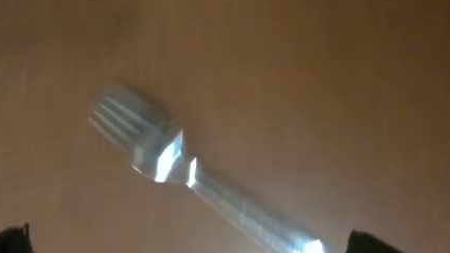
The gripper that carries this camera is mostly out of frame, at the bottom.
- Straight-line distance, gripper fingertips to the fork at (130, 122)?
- 12.6 centimeters.
